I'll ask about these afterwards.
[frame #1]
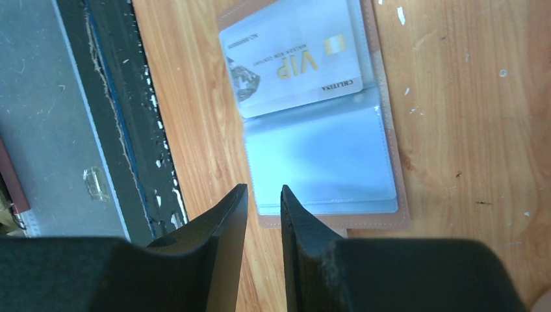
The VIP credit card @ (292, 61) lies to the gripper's right.
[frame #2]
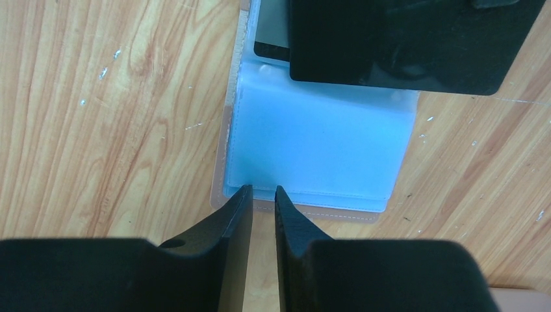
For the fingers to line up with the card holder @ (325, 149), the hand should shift 0.033 meters to the right.
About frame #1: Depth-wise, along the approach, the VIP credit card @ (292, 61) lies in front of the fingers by 0.069 meters.
